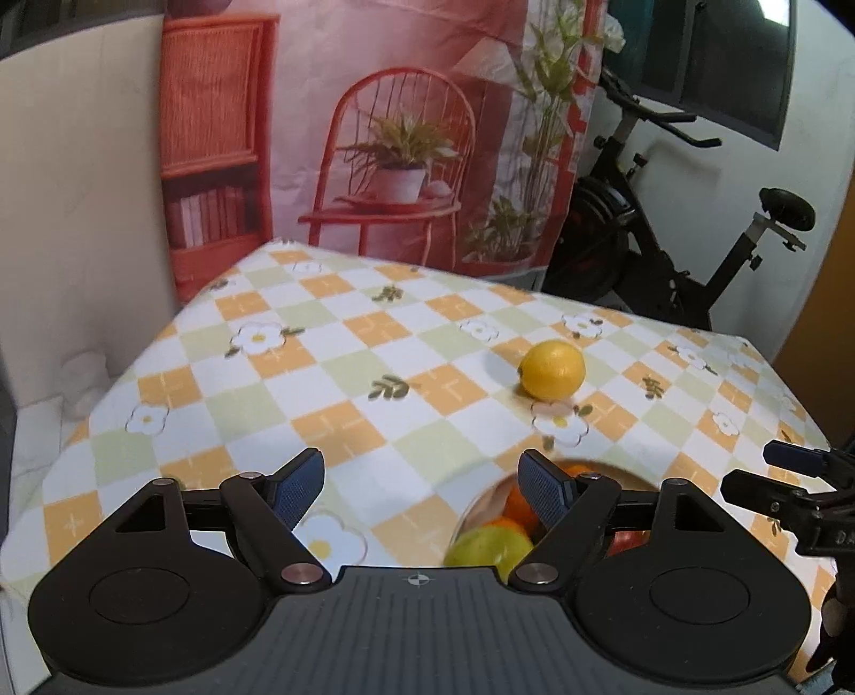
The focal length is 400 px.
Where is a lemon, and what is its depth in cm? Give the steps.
Position in the image: (553, 365)
Edges: (552, 340), (552, 401)
Apparent size = 401 - 340 = 61 px
Actual size ≈ 5.5 cm
Distance = focal length * actual size / apparent size = 400 * 5.5 / 61 = 36.1 cm
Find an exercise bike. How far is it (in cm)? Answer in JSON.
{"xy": [592, 261], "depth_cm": 135.9}
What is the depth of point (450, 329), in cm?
44.1
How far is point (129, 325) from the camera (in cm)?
89.3
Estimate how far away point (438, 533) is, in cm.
24.2
